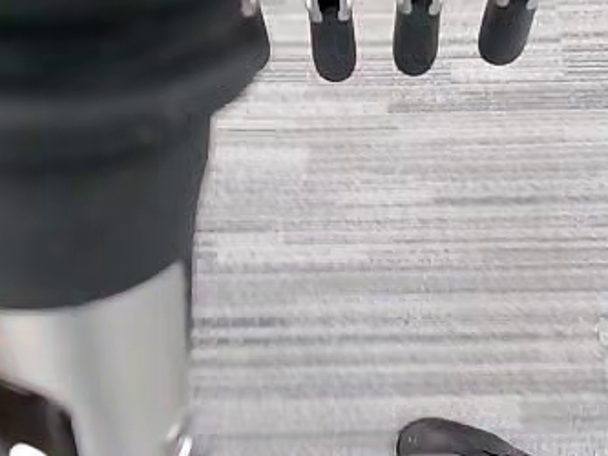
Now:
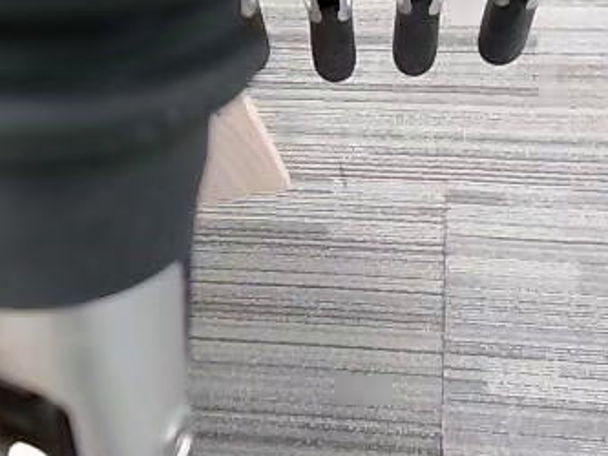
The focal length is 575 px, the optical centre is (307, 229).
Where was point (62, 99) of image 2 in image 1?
on the gripper
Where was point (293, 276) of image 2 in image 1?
hidden
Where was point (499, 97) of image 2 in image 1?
hidden
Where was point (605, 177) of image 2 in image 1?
hidden
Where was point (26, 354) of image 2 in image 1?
on the gripper
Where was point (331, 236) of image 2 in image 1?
hidden
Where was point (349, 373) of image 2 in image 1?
hidden
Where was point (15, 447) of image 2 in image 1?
on the gripper
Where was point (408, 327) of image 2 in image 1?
hidden
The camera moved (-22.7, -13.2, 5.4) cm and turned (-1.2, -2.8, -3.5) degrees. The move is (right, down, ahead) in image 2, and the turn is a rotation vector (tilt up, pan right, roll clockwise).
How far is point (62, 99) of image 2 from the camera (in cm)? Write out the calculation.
In image 1: it moves with the camera, so can't triangulate
Estimated depth ≈ 5.5 cm
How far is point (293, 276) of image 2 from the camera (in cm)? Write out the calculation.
In image 1: hidden, so can't triangulate
Estimated depth ≈ 56.9 cm
